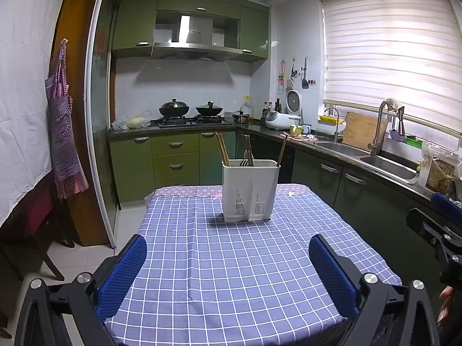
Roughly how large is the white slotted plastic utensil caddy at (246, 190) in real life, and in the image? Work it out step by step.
True size ≈ 13.8 cm
Opposite edges: (222, 190), (275, 190)
Size in pixels = 275 − 222 = 53 px
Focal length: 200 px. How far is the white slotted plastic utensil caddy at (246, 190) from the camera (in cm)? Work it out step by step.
Depth = focal length × true size / size in pixels = 200 × 13.8 / 53 = 52.1 cm
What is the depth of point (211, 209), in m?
0.587
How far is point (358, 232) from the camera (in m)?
0.863
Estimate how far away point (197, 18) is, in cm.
158.9
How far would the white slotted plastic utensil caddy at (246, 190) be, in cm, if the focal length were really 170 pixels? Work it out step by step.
Depth = focal length × true size / size in pixels = 170 × 13.8 / 53 = 44.3 cm
